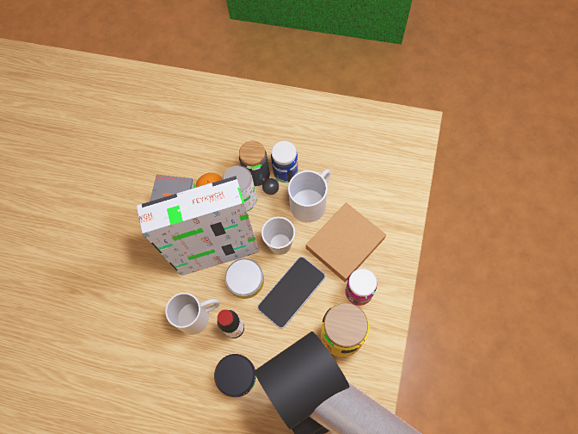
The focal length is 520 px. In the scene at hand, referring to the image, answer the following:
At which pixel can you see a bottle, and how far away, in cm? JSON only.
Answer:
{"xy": [230, 324], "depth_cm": 101.8}

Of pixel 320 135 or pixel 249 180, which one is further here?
pixel 320 135

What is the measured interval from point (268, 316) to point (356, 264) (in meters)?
0.221

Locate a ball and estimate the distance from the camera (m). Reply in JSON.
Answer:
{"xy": [270, 186], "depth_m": 1.206}

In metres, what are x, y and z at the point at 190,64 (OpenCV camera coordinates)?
(-0.452, -0.700, 2.368)

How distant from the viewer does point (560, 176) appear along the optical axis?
2096 mm

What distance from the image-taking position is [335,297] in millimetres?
1146

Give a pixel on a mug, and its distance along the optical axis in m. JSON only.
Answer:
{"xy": [308, 194], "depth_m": 1.232}

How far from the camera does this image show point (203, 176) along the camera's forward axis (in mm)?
1197

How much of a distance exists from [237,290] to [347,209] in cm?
30.7

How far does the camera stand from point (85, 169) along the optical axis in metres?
1.285

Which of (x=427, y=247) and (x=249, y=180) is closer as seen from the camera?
(x=249, y=180)

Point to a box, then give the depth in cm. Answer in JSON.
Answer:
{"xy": [345, 241], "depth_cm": 115.6}

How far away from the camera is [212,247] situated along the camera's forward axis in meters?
1.067

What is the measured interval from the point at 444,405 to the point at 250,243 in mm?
1101

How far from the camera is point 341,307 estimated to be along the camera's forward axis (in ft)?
3.251

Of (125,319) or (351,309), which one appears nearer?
(351,309)

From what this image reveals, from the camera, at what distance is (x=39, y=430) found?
3.506ft

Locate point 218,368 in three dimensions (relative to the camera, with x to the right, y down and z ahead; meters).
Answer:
(-0.146, 0.311, 1.067)

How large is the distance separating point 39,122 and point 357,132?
0.824 metres

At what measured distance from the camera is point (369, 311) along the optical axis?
113.2cm
